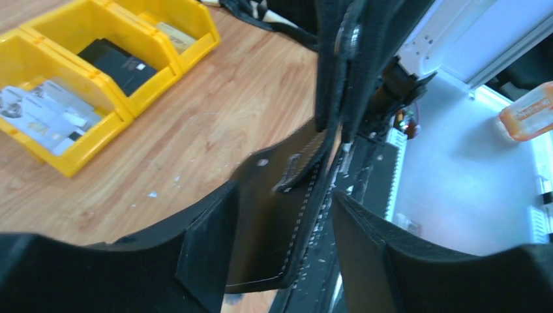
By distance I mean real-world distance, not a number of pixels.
Judging from the image, how far is the point at (222,283) from the point at (516,227)? Reply in plain English.
Just about 728 millimeters.

I'm trying to figure out if the point at (222,283) or the point at (230,57) is closer to the camera. Which? Reply in plain English.
Going with the point at (222,283).

The point at (261,189) and the point at (320,123): which one is nearer to the camera? Reply in plain English.
Closer: the point at (320,123)

Can you tell how far the point at (246,81) is from the camera? Reply in plain English.
Maybe 562 millimeters.

Camera distance of the point at (167,285)? Reply in plain English.
67 millimeters or so.

The point at (167,285) is how far from the point at (320,123)? Reply in plain English.
Roughly 64 millimeters in a straight line.

Given 270 millimeters, is the point at (516,227) nearer the camera than that?
no

